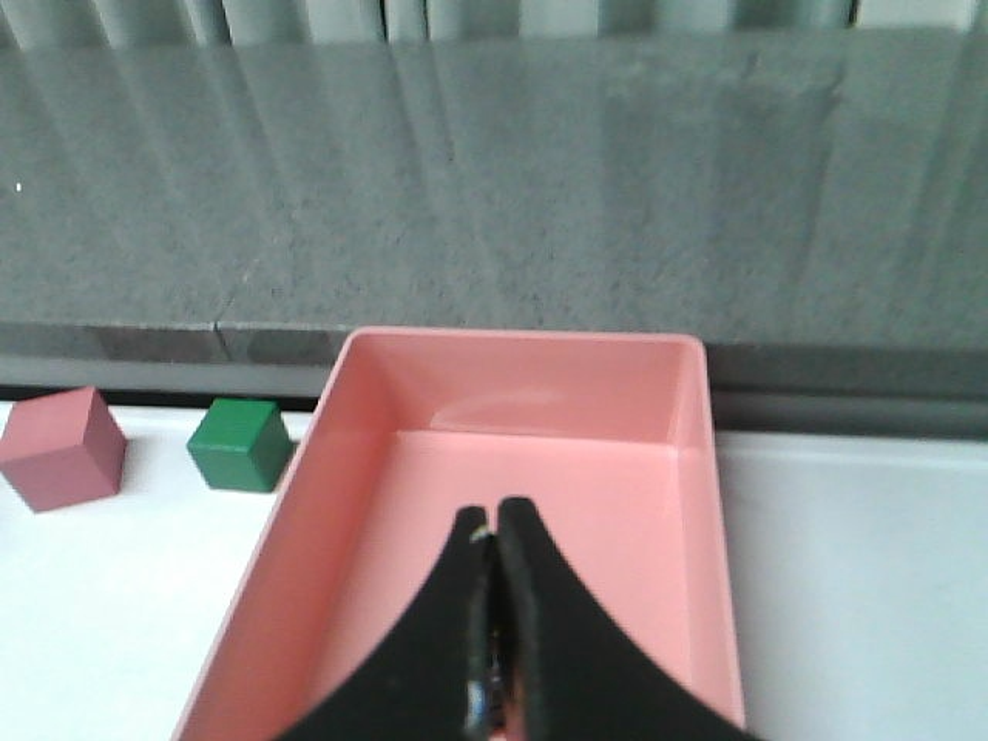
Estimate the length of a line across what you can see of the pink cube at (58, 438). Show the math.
True size ≈ 8.1 cm
Endpoints: (49, 395), (74, 503)
Apparent size = √((74 − 49)² + (503 − 395)²) = 111 px
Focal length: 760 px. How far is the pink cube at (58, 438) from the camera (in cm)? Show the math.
Distance from the camera = focal length × true size ÷ apparent size = 760 × 8.1 ÷ 111 = 55.5 cm
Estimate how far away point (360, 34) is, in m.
1.038
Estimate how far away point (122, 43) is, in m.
1.085
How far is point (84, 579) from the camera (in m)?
0.516
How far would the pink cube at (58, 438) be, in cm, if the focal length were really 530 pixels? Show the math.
Distance from the camera = focal length × true size ÷ apparent size = 530 × 8.1 ÷ 111 = 38.7 cm
